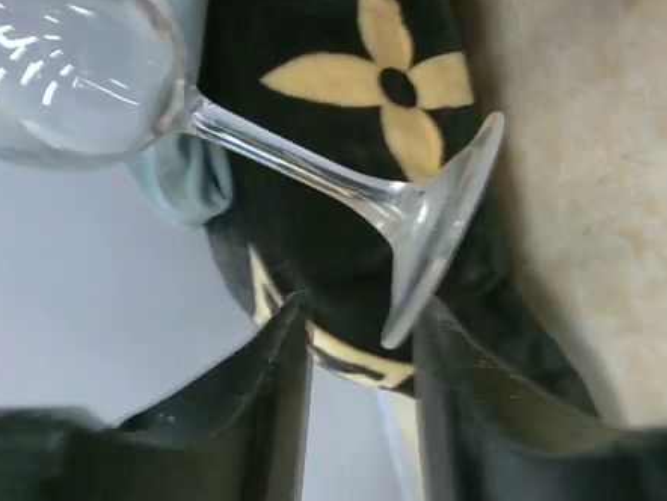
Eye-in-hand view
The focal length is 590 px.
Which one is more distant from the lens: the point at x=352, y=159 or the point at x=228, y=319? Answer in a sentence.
Of the pair the point at x=352, y=159 and the point at x=228, y=319, the one farther out is the point at x=228, y=319.
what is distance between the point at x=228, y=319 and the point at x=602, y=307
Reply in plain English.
Straight-line distance, the point at x=228, y=319 to the point at x=602, y=307: 0.417 m.
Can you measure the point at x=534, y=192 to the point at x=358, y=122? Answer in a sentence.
The estimated distance from the point at x=358, y=122 to the point at x=534, y=192 is 0.136 m.
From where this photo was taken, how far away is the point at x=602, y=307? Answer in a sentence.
The point at x=602, y=307 lies at roughly 0.370 m from the camera.
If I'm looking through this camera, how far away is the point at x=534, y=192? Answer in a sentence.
The image puts the point at x=534, y=192 at a depth of 0.404 m.
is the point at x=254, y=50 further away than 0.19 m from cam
yes
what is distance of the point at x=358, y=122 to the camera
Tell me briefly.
The point at x=358, y=122 sits 0.366 m from the camera.
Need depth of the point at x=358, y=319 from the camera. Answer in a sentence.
The image puts the point at x=358, y=319 at a depth of 0.371 m.
